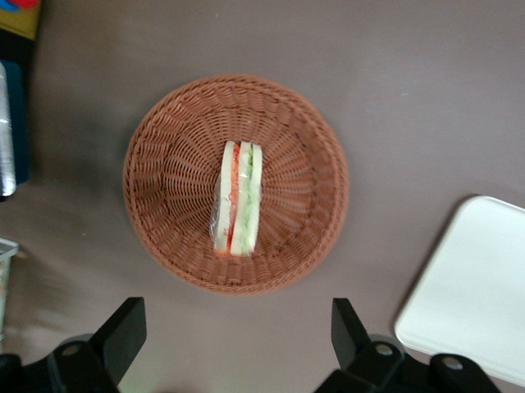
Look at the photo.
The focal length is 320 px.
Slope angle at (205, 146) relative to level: 6°
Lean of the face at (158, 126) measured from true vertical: 33°
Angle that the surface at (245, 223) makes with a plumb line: 71°
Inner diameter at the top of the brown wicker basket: 27.9 centimetres
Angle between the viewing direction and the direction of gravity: 14°
